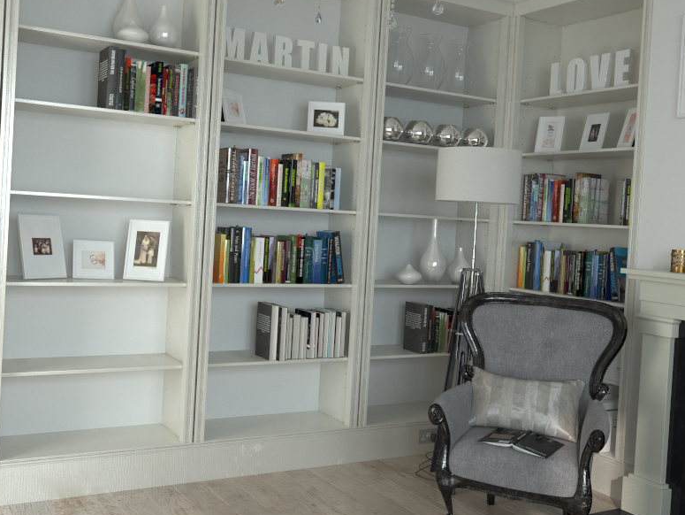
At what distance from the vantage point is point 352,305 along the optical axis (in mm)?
4371

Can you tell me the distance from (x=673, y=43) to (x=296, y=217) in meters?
2.15

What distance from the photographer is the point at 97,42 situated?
359cm

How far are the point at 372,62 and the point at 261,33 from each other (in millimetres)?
637

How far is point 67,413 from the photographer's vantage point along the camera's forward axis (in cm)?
392

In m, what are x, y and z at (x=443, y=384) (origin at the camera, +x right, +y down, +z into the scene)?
(0.66, 0.83, 5.20)

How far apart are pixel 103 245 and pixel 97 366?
1.96ft

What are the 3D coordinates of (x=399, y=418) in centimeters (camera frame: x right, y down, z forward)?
(33, 94, 464)

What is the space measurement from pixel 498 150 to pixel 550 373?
1098 millimetres

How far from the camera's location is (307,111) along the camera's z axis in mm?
4519

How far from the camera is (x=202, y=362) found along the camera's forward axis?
153 inches

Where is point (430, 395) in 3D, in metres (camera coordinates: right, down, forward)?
(0.56, 0.89, 5.15)

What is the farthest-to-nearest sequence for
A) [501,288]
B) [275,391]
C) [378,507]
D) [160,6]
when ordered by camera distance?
[501,288]
[275,391]
[160,6]
[378,507]

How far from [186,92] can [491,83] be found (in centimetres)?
205

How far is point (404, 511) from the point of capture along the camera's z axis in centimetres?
373

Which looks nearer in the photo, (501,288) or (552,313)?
(552,313)

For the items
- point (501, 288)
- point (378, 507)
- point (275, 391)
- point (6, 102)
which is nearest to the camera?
point (6, 102)

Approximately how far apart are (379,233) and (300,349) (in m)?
0.99

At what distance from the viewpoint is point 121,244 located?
4.00 metres

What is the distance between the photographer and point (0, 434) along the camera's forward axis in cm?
376

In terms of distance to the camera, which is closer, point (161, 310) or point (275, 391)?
point (161, 310)

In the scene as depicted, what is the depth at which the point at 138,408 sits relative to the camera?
412cm
